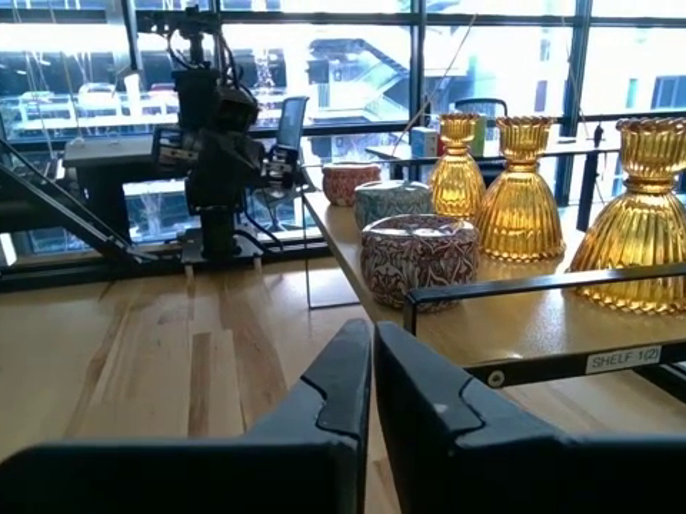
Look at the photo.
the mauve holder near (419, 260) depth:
0.217 metres
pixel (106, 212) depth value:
1.033 metres
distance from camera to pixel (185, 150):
0.559 metres
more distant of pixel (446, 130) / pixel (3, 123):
pixel (3, 123)
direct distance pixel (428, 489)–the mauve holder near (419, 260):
0.154 metres
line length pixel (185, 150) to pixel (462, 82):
3.479 metres
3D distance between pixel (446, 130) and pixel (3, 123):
3.592 metres
